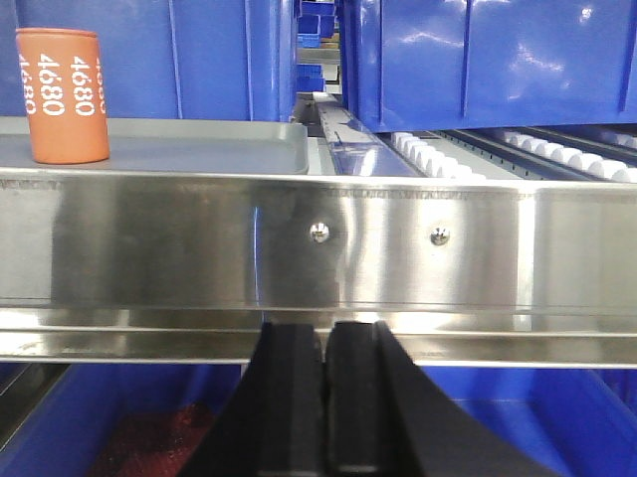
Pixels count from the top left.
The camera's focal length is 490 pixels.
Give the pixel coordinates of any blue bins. <478, 60>
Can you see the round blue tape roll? no
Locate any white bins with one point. no white bins in view
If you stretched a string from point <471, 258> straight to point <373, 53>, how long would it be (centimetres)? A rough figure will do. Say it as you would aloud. forty-two centimetres
